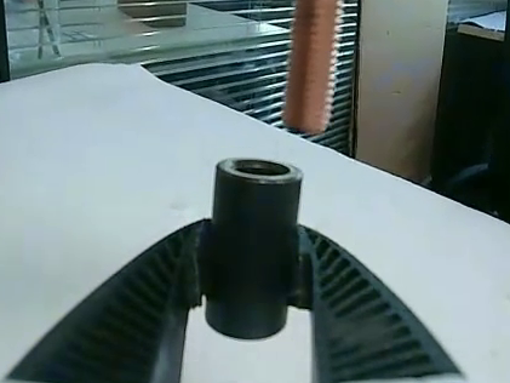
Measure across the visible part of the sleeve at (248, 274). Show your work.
True span ≈ 4.2 cm
Opposite edges: (246, 339), (253, 159)
Span in the image = √((253 − 246)² + (339 − 159)²) = 180 px
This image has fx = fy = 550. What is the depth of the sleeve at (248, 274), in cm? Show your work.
Distance from the camera = focal length × true span / span in the image = 550 × 4.2 / 180 = 12.8 cm
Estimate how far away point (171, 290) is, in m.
0.105
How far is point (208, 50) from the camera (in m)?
1.016
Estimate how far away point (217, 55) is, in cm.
103.4
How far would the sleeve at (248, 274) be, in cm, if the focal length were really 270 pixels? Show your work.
Distance from the camera = focal length × true span / span in the image = 270 × 4.2 / 180 = 6.3 cm
